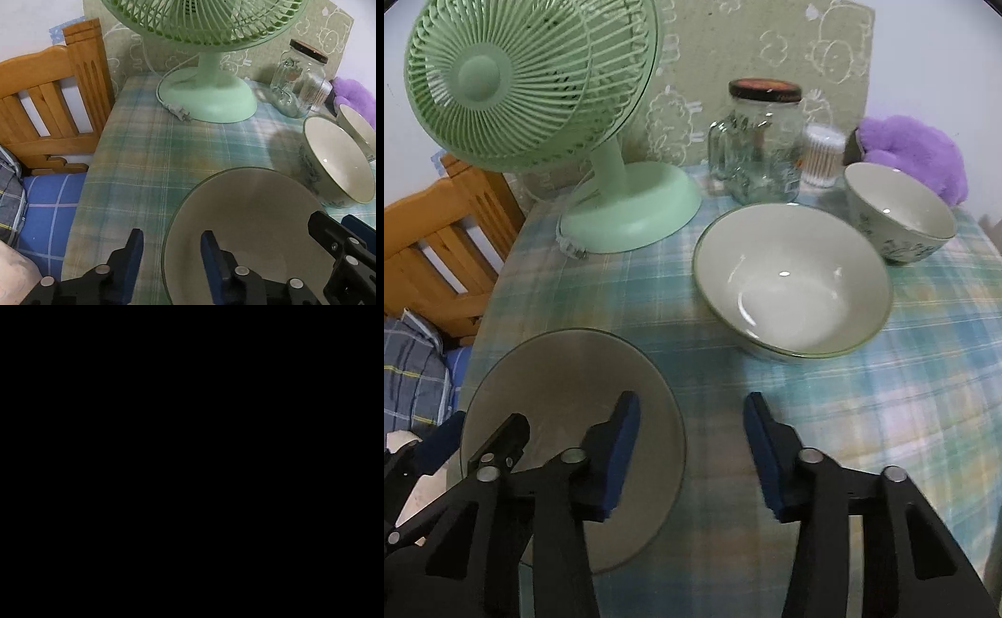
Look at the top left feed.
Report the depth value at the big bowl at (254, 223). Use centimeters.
13.5 cm
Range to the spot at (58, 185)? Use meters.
0.486 m
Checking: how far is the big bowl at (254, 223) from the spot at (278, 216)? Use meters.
0.021 m
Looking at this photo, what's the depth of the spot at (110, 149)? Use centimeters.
22.2 cm
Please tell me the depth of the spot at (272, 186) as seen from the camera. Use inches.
5.0 in
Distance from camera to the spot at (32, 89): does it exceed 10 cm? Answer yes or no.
yes
